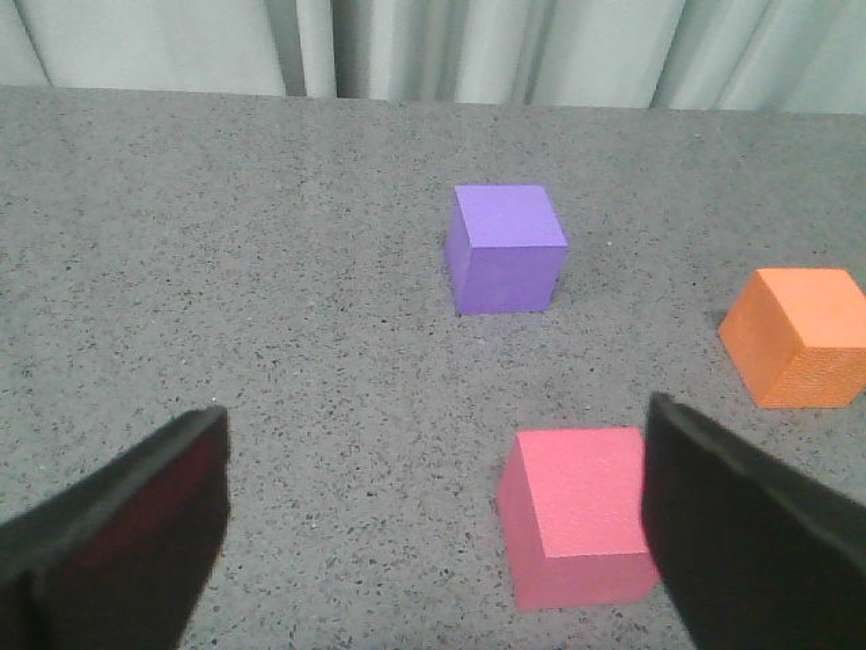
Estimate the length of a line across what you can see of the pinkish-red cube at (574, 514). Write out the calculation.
Actual size ≈ 8.1 cm
Opposite edges: (565, 429), (585, 605)
Size in pixels = √((585 - 565)² + (605 - 429)²) = 177 px
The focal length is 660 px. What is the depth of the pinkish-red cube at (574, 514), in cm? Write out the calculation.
Distance = focal length · actual size / size in pixels = 660 · 8.1 / 177 = 30.2 cm
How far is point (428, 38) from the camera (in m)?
0.61
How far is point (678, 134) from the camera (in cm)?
62.2
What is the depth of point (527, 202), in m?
0.43
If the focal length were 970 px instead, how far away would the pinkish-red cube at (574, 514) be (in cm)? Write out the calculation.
Distance = focal length · actual size / size in pixels = 970 · 8.1 / 177 = 44.4 cm
